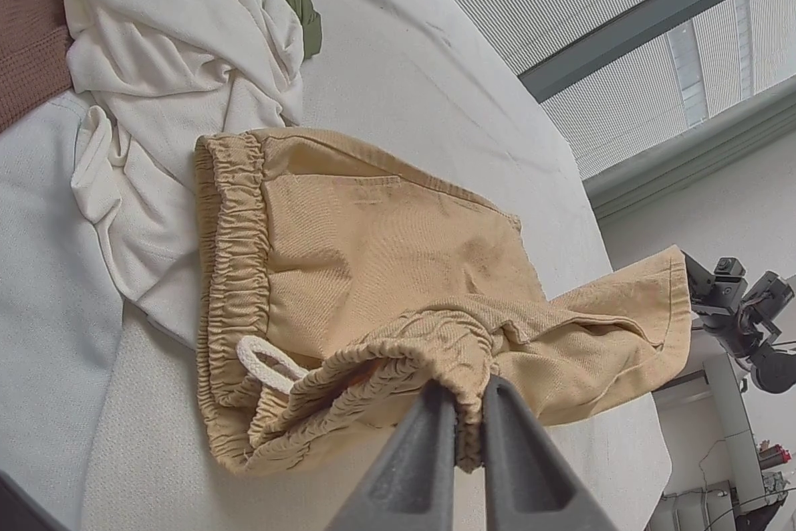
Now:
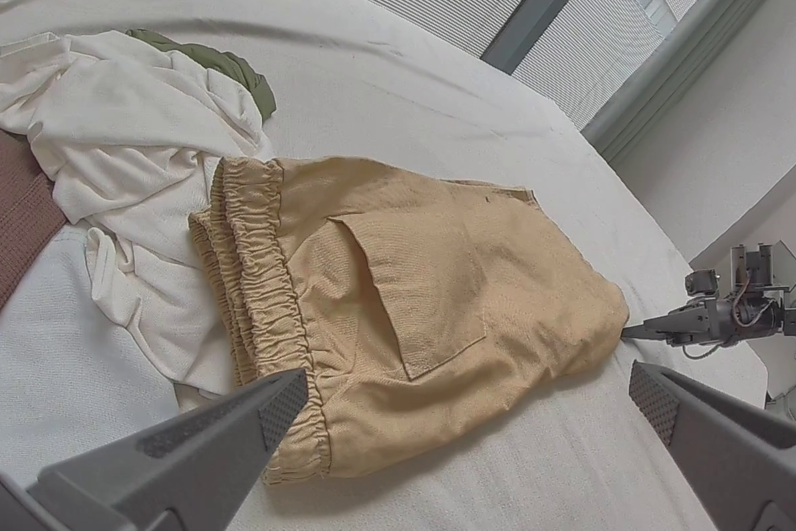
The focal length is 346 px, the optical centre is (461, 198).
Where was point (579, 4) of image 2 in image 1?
[629, 64]
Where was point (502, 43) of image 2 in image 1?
[542, 72]
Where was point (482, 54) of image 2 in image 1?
[521, 74]
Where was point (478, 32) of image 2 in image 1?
[523, 52]
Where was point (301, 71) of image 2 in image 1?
[355, 25]
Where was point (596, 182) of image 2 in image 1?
[581, 235]
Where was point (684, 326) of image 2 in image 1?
moved
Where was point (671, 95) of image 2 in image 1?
[678, 181]
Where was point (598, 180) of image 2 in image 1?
[584, 234]
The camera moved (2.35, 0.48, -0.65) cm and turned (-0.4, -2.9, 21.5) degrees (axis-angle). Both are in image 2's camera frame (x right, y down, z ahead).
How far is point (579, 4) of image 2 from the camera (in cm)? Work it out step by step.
In image 1: (629, 64)
Lens distortion: too large to triangulate
Depth ≈ 134.2 cm
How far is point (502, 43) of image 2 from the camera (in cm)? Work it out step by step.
In image 1: (542, 72)
Lens distortion: too large to triangulate
Depth ≈ 142.4 cm
